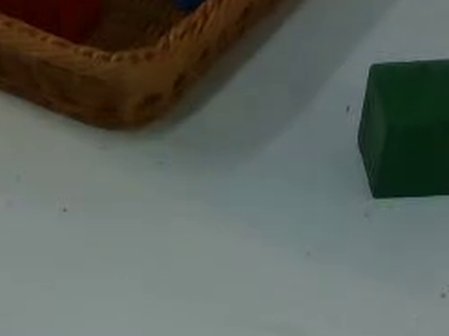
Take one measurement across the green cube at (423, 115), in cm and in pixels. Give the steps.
Actual size ≈ 6.6 cm
Edges: (420, 63), (428, 194)
Size in pixels = √((428 - 420)² + (194 - 63)²) = 131 px
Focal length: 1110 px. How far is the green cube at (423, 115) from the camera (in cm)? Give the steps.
Distance = focal length · actual size / size in pixels = 1110 · 6.6 / 131 = 55.9 cm
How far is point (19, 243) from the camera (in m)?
0.566
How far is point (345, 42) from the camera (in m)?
0.668
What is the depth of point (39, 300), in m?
0.538
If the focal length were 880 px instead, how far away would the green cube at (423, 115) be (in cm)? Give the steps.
Distance = focal length · actual size / size in pixels = 880 · 6.6 / 131 = 44.3 cm
